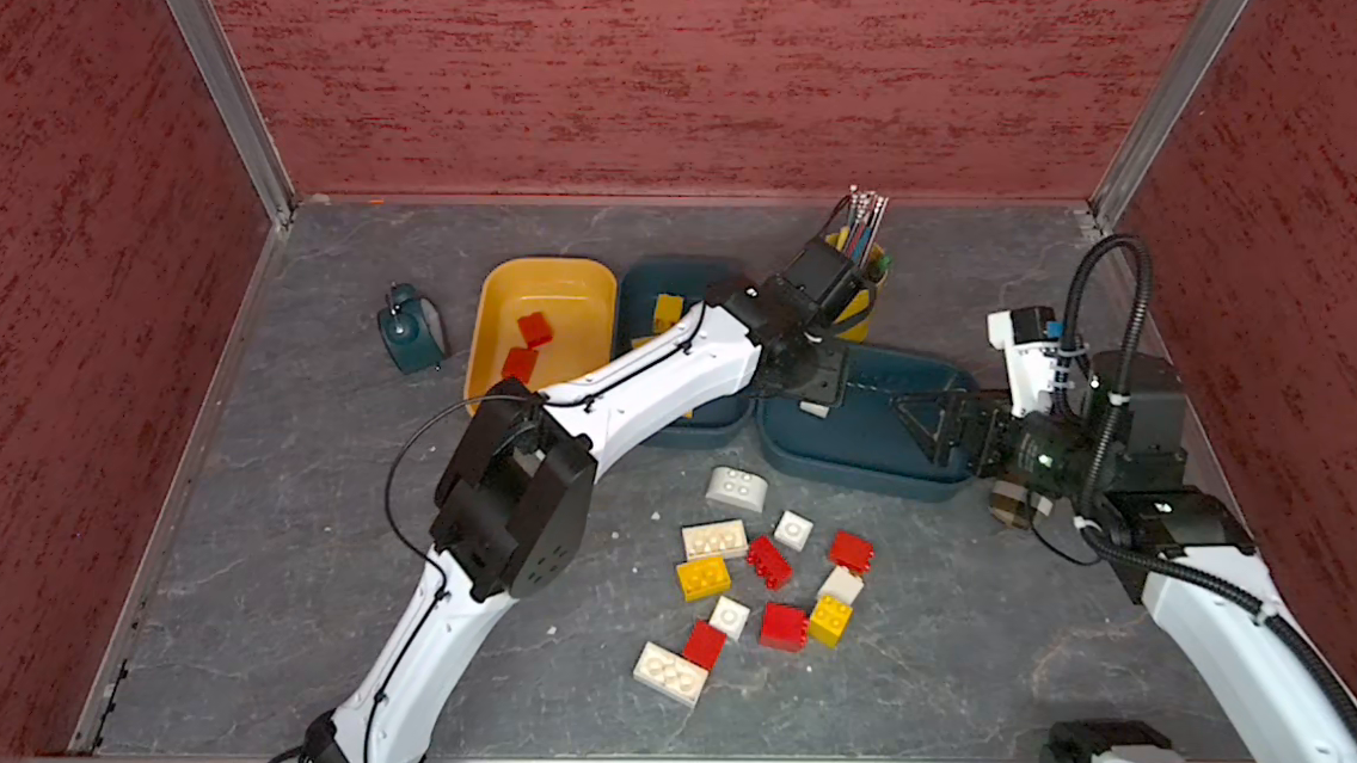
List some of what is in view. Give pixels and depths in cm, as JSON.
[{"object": "white curved lego", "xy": [728, 484], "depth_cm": 94.4}, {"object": "yellow lego", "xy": [706, 577], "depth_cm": 89.0}, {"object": "small teal bottle", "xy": [411, 328], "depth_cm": 99.8}, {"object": "red lego", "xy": [780, 626], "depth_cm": 86.1}, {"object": "red lego", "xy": [702, 646], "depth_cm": 84.0}, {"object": "small white lego", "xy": [791, 528], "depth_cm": 92.7}]
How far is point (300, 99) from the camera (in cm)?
115.2
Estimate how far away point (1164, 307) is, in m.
1.169
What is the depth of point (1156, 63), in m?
1.111
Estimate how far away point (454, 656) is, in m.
0.623
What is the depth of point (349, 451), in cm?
98.6
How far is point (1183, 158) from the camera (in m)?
1.129
